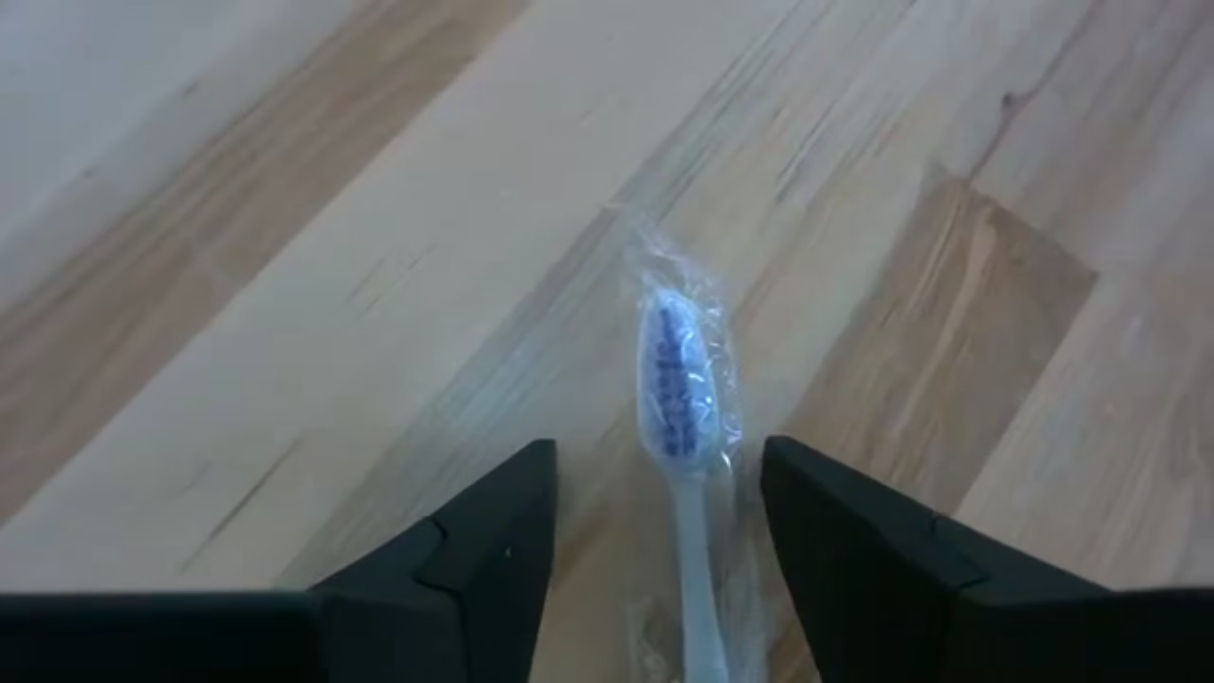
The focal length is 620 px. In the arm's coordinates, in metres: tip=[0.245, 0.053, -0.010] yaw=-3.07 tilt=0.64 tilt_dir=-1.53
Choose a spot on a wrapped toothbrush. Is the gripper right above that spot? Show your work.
Wrapped toothbrush: pixel (678, 406)
Going straight down, the gripper lands at: (667, 454)
Offset right in the picture ≈ 0.000 m
Offset up in the picture ≈ 0.006 m
Picture right, in the arm's axes = (cos(yaw), sin(yaw)) = (cos(-3.07), sin(-3.07)) = (-0.997, -0.072)
Picture up, in the arm's axes = (-sin(yaw), cos(yaw)) = (0.072, -0.997)
Move = offset right * picture right + offset up * picture up = 0.000 * (-0.997, -0.072) + 0.006 * (0.072, -0.997) = (0.000, -0.006) m
New position = tip + move = (0.245, 0.053) + (0.000, -0.006) = (0.245, 0.047) m
Distance to move = sqrt(0.000^2 + (-0.006)^2) = 0.006 m
Lined up (within 0.02 m)? 0.006 < 0.02, so yes
